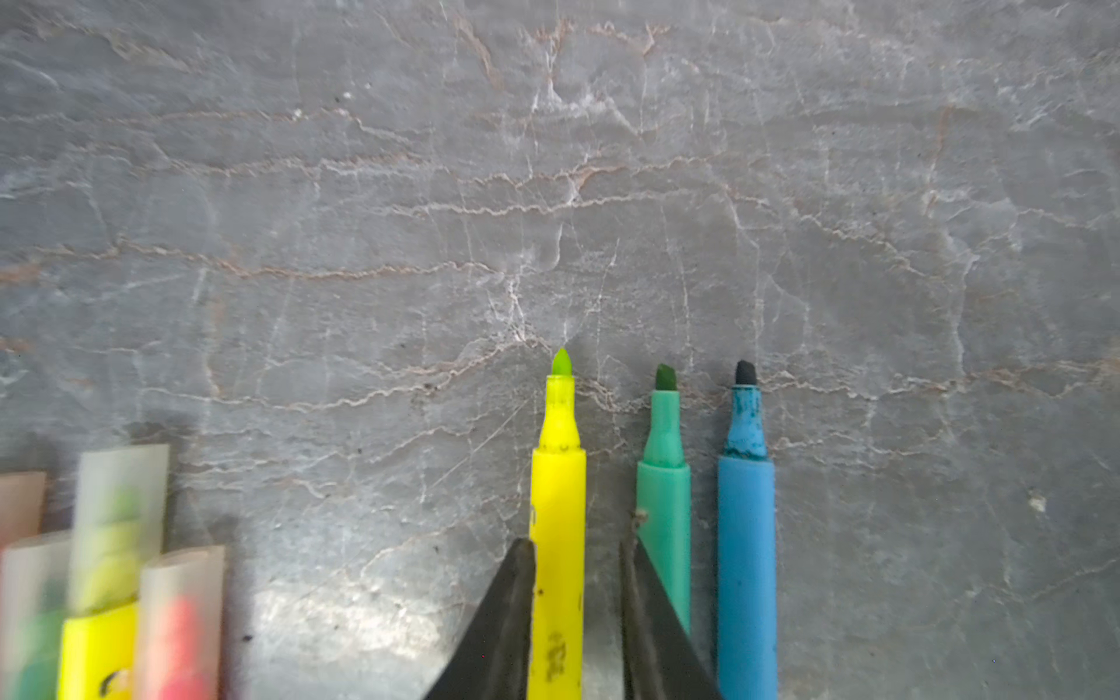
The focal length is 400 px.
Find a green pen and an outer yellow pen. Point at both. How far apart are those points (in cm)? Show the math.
Green pen: pixel (662, 470), depth ≈ 10.6 cm
Outer yellow pen: pixel (557, 497), depth ≈ 10.2 cm
Difference across the image ≈ 2.8 cm
Depth difference = 10.6 - 10.2 = 0.4 cm
Straight-line distance = √(difference across the image² + depth difference²) = √(2.8² + 0.4²) = 2.8 cm
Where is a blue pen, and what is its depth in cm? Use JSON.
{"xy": [748, 572], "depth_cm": 10.5}
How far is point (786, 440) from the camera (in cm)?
12.3
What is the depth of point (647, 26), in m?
0.14
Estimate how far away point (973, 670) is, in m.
0.12
